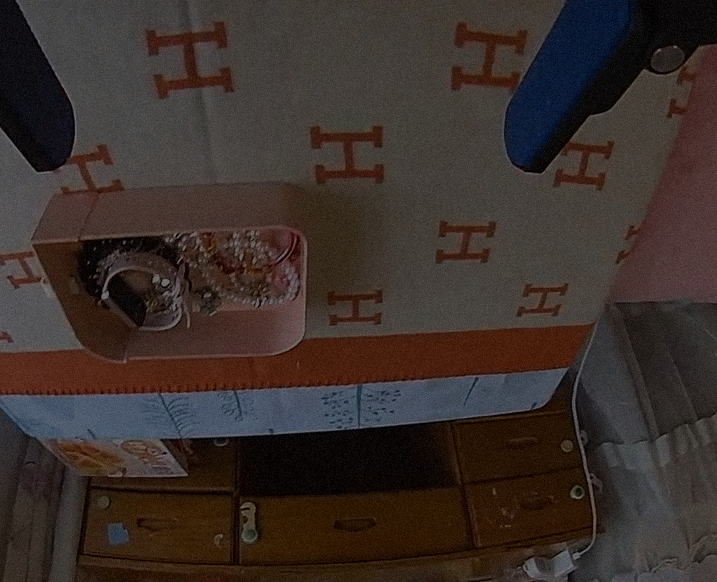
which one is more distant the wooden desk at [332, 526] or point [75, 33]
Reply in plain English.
Of the wooden desk at [332, 526] and point [75, 33], the one farther from the camera is the wooden desk at [332, 526].
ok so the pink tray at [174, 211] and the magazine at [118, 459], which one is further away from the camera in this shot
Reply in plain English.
Of the pink tray at [174, 211] and the magazine at [118, 459], the more distant from the viewpoint is the magazine.
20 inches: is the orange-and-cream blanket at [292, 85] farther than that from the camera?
No
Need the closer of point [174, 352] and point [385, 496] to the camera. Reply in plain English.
When point [174, 352] and point [385, 496] are compared by distance to the camera, the closer is point [174, 352].
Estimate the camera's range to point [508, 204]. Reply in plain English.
From the lens, point [508, 204] is about 14.5 inches away.
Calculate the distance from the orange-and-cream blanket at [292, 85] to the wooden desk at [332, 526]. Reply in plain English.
The wooden desk at [332, 526] lies at a distance from the orange-and-cream blanket at [292, 85] of about 36.9 inches.
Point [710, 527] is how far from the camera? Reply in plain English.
The depth of point [710, 527] is 38.6 inches.
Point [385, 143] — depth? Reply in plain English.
The distance from the camera to point [385, 143] is 12.5 inches.
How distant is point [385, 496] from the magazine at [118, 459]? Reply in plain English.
The segment joining the magazine at [118, 459] and point [385, 496] has a length of 22.3 inches.
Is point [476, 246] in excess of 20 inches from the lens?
No
